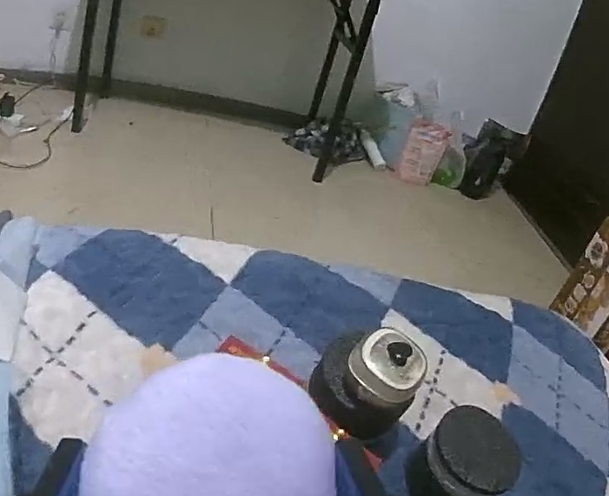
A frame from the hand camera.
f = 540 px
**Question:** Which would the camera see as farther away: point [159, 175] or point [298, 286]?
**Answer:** Point [159, 175].

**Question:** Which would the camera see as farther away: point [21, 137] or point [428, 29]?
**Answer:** Point [428, 29].

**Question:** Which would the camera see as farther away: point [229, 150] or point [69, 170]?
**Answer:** Point [229, 150].

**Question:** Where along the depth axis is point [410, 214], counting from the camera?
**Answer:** 1.89 meters.

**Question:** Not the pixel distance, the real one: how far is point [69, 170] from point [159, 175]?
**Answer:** 0.27 meters.

